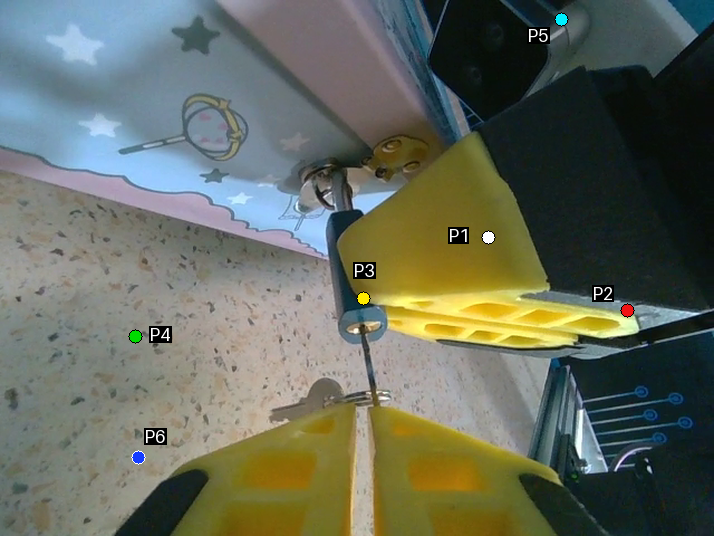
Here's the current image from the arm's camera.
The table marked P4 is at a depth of 11.7 centimeters.
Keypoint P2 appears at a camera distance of 8.5 centimeters.
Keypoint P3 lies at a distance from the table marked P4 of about 6.5 centimeters.
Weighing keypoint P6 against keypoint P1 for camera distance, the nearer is keypoint P1.
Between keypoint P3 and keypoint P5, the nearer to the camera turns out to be keypoint P3.
